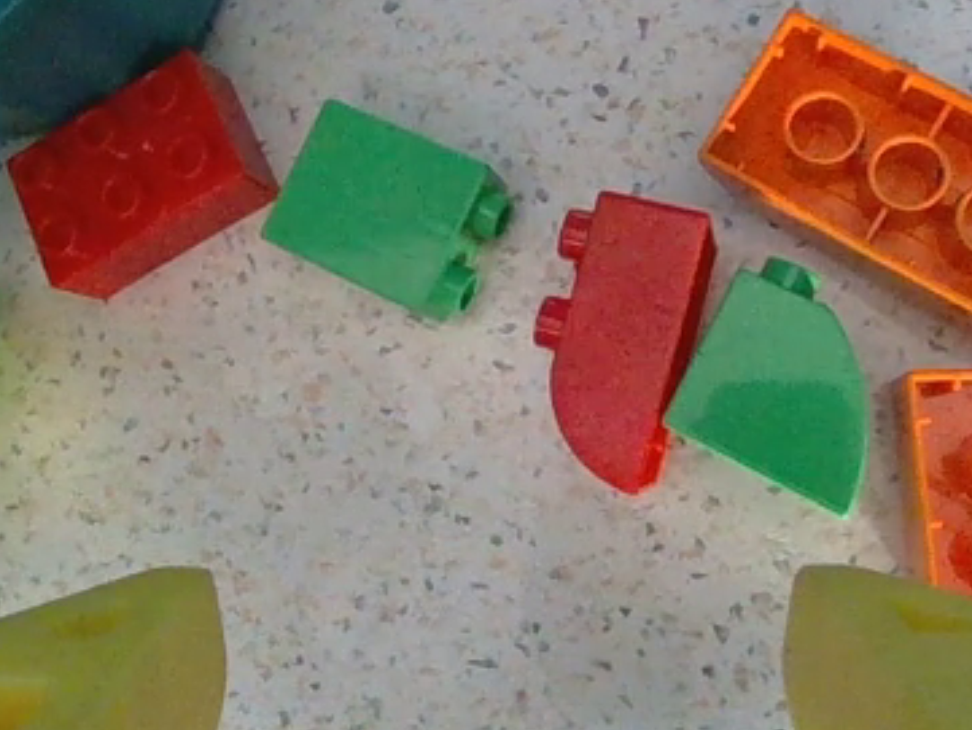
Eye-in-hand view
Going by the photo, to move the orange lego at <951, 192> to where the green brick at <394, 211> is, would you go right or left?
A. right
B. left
B
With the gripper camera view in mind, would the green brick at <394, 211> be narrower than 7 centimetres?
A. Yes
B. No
A
